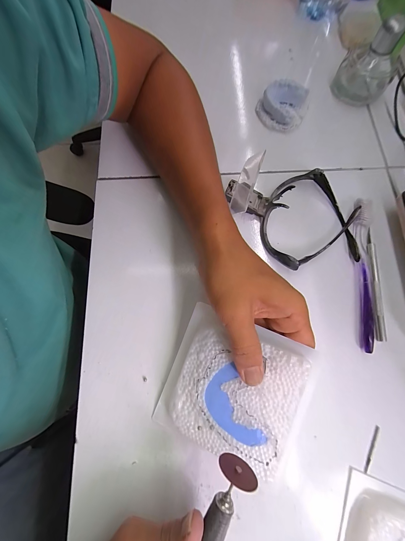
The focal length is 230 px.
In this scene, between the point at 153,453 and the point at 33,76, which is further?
the point at 153,453

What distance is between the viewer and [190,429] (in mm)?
205

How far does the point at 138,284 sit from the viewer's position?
10.68 inches

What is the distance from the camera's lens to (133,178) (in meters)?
0.311

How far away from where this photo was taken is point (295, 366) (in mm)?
192

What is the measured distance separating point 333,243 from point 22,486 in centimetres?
63.8

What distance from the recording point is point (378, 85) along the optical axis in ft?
1.092

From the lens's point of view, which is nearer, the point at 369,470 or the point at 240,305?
the point at 240,305

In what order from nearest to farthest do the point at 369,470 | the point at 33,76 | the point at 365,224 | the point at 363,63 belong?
the point at 33,76 → the point at 369,470 → the point at 365,224 → the point at 363,63

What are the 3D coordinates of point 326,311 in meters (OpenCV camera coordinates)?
(0.140, 0.046, 0.257)

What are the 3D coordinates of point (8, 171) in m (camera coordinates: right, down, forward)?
(-0.159, -0.081, 0.187)

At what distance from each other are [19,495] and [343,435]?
0.537 metres

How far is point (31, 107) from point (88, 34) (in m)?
0.081

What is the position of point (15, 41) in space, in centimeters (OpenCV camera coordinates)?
(-12.1, -14.8, 14.7)

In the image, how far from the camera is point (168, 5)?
19.78 inches

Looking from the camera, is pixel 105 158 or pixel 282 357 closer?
pixel 282 357

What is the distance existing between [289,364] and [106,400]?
0.614 ft

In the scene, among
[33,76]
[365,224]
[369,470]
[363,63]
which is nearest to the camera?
[33,76]

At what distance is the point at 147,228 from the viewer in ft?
0.954

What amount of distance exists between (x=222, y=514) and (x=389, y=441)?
0.183 m

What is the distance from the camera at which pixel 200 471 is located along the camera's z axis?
219 mm

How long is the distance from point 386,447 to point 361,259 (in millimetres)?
194

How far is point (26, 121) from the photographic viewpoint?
17.5cm
